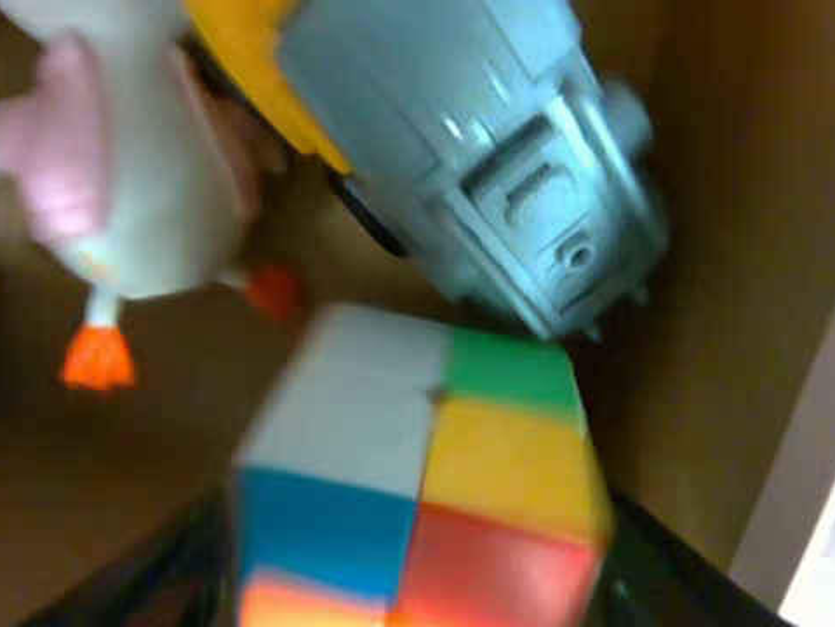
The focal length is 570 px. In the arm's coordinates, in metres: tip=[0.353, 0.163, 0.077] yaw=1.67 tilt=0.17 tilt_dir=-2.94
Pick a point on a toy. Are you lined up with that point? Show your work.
Toy: at (117, 147)
Where the gripper would land: (392, 518)
Offset right in the image: about -0.060 m
Offset up in the image: about 0.060 m
Image right, in the arm's axes = (cos(yaw), sin(yaw)) = (cos(1.67), sin(1.67)) = (-0.099, 0.995)
Image up, in the arm's axes = (-sin(yaw), cos(yaw)) = (-0.995, -0.099)
Move = offset right * image right + offset up * image up = -0.060 * (-0.099, 0.995) + 0.060 * (-0.995, -0.099) = (-0.054, -0.066) m
Goal = tip + move = (0.353, 0.163) + (-0.054, -0.066) = (0.299, 0.097) m
Distance to move = sqrt((-0.054)^2 + (-0.066)^2) = 0.085 m
Lined up (within 0.02 m)? 0.085 >= 0.02, so no
